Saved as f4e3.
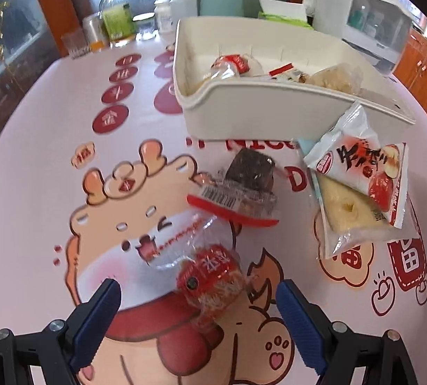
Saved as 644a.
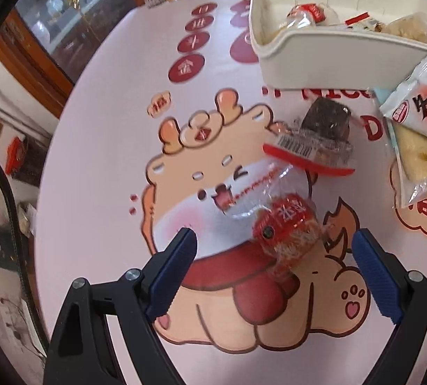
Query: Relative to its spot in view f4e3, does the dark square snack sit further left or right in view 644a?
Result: Right.
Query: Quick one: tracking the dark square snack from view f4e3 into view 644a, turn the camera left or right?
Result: Right.
